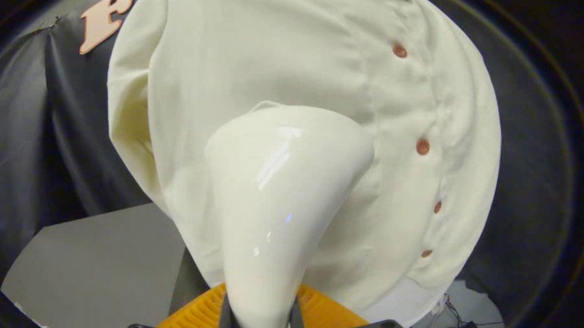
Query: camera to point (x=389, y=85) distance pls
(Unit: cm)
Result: 16.4 cm
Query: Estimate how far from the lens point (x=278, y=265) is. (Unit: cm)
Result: 9.3 cm
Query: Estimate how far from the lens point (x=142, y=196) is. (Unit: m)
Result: 0.517 m
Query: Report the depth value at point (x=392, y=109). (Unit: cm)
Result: 17.0 cm
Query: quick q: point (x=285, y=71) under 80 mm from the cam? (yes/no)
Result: no
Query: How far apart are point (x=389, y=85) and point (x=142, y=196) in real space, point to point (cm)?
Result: 66.8 cm
